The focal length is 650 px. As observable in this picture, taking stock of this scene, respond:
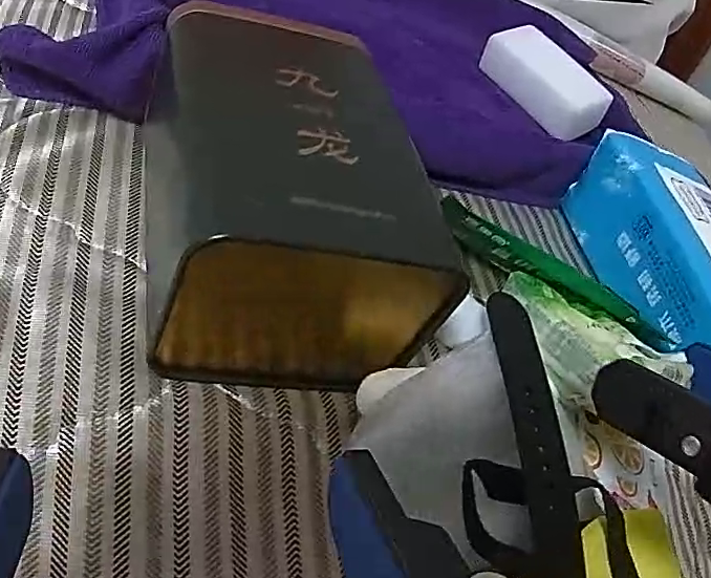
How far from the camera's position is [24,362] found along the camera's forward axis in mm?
164

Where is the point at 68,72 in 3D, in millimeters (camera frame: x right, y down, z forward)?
(-107, -85, 220)

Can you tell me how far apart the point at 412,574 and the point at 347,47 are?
0.19 meters

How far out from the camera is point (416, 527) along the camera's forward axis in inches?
3.76

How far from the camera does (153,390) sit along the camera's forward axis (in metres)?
0.18

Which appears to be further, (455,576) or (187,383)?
(187,383)

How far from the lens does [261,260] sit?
0.15m

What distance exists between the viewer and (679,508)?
0.25 meters

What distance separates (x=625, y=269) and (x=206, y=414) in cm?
22.2

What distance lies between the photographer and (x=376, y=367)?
203 millimetres

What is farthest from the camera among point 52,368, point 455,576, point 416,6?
point 416,6

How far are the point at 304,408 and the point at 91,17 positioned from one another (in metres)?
0.23

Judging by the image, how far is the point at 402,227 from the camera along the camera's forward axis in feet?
0.56

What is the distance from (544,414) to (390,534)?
0.12m

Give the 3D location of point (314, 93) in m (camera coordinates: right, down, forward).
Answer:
(-0.011, -0.060, 0.195)

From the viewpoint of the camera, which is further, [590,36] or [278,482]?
[590,36]

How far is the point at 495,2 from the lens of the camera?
459 millimetres

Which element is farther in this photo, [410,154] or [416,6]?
[416,6]

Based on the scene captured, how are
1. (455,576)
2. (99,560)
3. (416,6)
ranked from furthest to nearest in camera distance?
(416,6) > (99,560) > (455,576)

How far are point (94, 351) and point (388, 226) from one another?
0.09 m

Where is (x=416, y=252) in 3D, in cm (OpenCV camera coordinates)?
(1.6, -0.9, 16.7)

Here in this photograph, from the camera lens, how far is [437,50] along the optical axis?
1.349ft

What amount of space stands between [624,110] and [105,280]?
37.4 cm
